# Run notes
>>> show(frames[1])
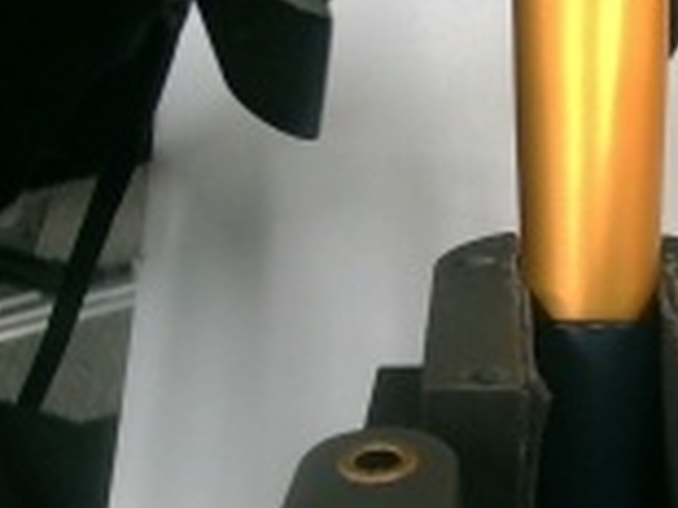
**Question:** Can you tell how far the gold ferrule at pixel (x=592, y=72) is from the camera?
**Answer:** Estimated at 3.3 inches.

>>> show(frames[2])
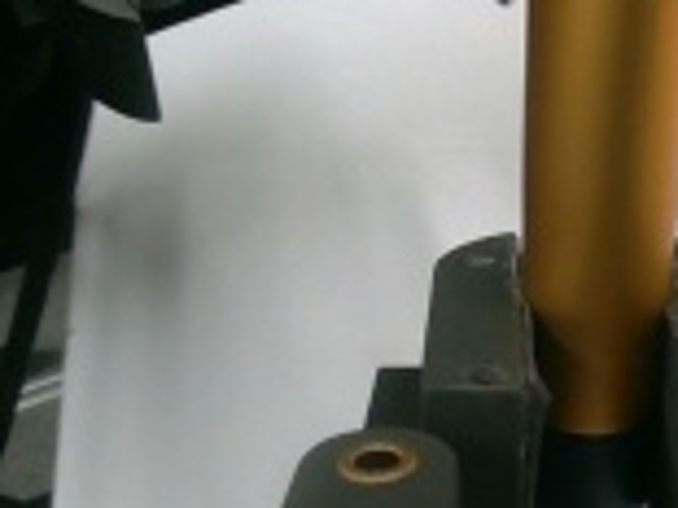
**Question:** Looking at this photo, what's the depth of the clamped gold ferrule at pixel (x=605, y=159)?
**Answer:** I'd estimate 3.4 inches.

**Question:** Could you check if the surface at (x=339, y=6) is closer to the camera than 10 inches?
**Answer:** Nope

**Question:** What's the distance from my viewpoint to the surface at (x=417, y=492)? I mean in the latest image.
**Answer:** Around 2.7 inches.

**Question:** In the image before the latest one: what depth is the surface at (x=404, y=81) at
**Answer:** 14.4 inches.

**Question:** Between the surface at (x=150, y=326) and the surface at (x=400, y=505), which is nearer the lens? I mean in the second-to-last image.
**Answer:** Going with the surface at (x=400, y=505).

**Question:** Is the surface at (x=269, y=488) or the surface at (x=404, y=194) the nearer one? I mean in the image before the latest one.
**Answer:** I'd say the surface at (x=269, y=488).

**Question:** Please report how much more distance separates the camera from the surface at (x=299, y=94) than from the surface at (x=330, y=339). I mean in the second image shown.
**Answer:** Estimated 4.5 inches.

